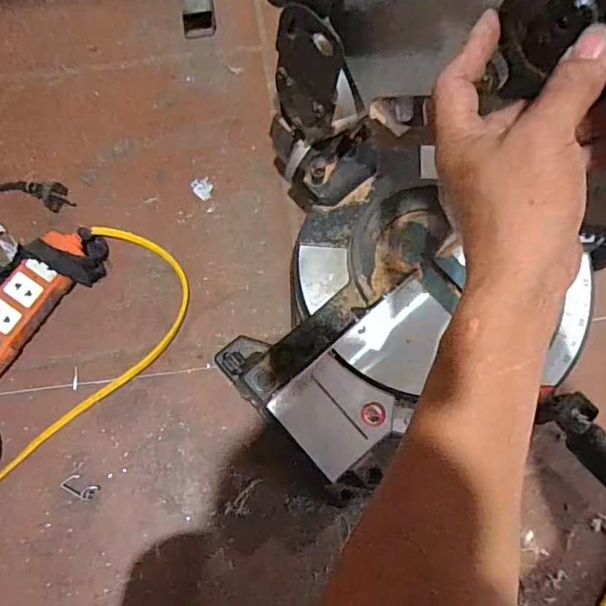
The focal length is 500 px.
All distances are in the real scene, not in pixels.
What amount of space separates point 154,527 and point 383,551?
365mm

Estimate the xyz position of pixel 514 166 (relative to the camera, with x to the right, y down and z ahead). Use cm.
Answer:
(9.9, -6.4, 26.2)

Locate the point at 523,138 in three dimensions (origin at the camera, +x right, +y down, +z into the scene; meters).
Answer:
(0.104, -0.078, 0.266)

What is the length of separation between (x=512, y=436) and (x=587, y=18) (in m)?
0.210

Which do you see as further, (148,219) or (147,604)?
(148,219)

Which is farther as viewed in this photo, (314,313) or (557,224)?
(314,313)

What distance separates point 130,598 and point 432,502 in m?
0.419

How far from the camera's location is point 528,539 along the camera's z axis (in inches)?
22.53

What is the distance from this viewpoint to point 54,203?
62.0 cm

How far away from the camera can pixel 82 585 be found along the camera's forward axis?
504mm

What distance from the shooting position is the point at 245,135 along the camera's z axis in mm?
684

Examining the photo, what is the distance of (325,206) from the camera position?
58.2cm

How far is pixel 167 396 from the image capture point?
57.2 centimetres

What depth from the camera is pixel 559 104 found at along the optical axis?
0.871 feet

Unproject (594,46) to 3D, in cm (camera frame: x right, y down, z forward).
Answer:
(13.8, -12.2, 27.5)

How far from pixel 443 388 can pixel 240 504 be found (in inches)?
14.49

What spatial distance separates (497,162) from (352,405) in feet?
1.022

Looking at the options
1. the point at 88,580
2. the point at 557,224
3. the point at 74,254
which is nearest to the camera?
the point at 557,224

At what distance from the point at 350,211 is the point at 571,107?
33.1 cm

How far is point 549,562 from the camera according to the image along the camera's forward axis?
570 millimetres

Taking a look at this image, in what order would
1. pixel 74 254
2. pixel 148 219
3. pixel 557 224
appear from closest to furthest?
pixel 557 224
pixel 74 254
pixel 148 219

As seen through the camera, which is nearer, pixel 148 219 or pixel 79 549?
pixel 79 549

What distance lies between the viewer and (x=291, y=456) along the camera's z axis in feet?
1.855
